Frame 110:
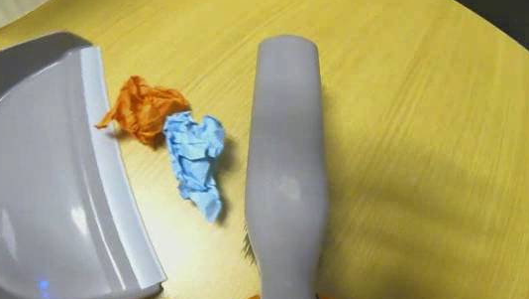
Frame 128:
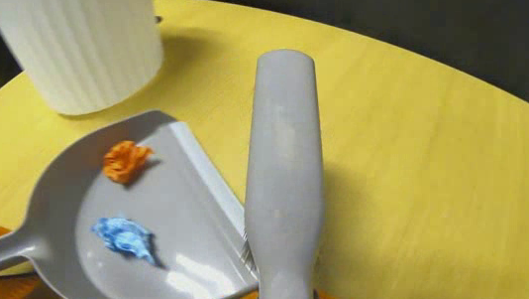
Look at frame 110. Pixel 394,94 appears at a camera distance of 0.210 m.
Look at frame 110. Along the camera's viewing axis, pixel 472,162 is 0.191 m out.
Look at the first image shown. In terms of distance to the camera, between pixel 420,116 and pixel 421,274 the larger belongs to pixel 420,116.
